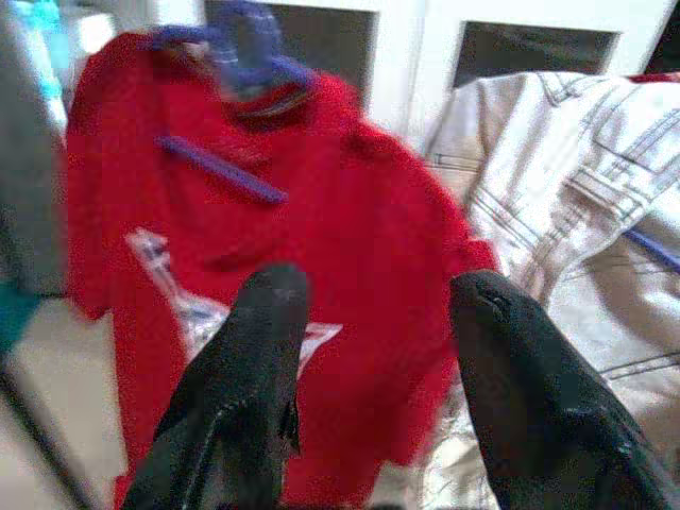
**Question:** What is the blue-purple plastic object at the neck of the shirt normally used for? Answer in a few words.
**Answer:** Hanging up clothes

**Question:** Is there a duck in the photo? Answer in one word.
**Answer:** No

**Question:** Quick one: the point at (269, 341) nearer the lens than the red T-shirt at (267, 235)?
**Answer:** yes

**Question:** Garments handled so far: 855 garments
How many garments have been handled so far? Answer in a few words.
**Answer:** 855 garments

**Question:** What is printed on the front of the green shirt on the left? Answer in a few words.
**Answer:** The shirt is red, not green

